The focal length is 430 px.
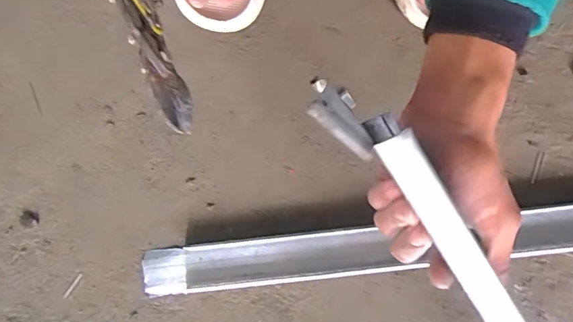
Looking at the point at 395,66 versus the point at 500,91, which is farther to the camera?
the point at 395,66

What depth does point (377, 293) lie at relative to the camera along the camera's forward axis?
48.4 cm

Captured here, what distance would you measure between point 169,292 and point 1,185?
0.23 meters

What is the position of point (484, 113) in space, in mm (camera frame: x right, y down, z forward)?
(114, -28, 247)

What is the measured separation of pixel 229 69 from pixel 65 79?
19.1 centimetres

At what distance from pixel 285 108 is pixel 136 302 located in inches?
10.74

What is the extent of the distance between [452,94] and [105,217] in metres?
0.40

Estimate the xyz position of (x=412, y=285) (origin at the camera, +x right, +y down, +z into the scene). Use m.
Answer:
(0.137, 0.135, 0.481)

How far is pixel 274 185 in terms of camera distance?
49.0cm

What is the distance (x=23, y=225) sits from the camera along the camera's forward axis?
0.48 m

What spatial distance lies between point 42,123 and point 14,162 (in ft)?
0.18

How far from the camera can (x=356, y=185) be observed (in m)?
0.48

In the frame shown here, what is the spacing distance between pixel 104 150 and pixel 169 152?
7.6 cm

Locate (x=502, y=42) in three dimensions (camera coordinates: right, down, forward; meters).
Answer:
(0.126, -0.070, 0.247)

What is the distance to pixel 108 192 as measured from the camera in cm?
49.0

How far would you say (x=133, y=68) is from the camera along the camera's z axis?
1.594 ft

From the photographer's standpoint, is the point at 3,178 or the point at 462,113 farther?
the point at 3,178

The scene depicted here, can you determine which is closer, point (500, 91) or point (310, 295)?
point (500, 91)

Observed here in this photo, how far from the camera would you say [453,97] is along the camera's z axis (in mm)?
253

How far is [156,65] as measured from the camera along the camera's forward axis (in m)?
0.29

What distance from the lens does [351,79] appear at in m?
0.49
